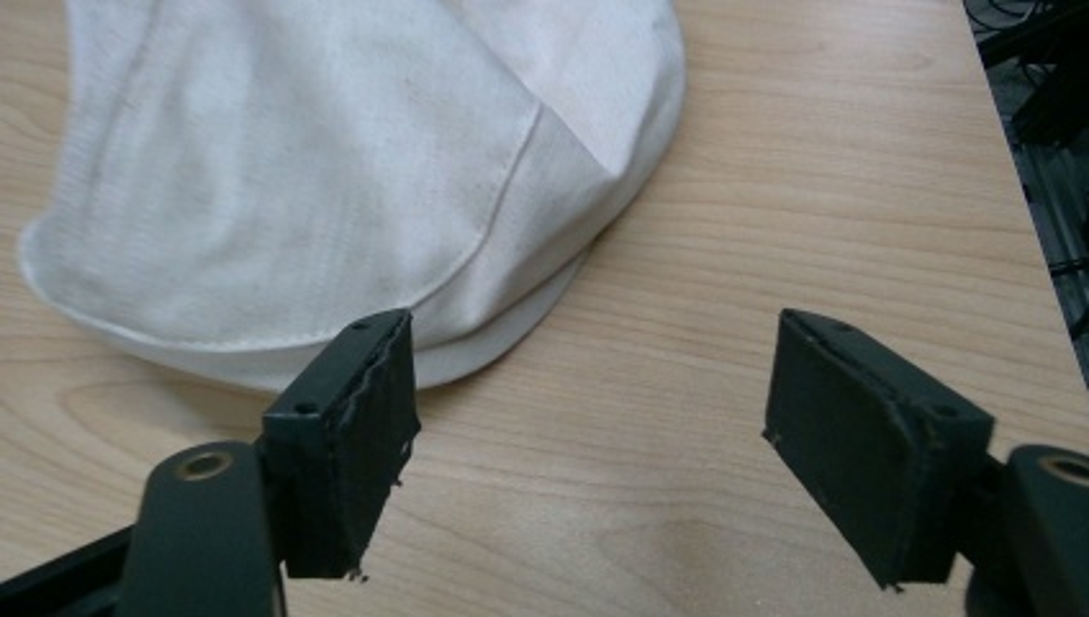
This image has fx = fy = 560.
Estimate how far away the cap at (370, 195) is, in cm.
13.9
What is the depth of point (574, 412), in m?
0.15
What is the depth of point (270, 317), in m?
0.12
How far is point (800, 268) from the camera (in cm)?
17.5
